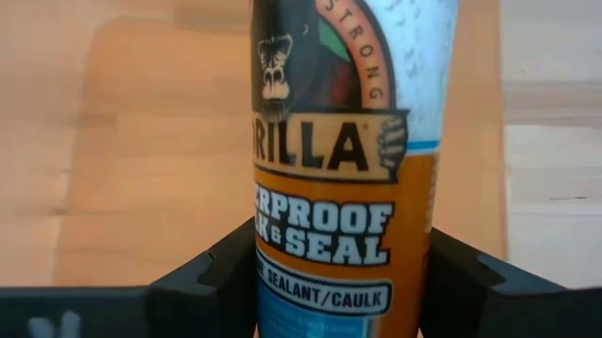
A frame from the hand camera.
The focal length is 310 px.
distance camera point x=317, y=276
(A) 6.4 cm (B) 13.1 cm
(A) 6.4 cm
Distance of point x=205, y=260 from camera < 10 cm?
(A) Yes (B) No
(A) Yes
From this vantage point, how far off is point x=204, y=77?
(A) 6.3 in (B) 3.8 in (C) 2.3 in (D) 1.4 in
(A) 6.3 in
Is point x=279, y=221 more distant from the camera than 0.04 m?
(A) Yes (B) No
(A) Yes
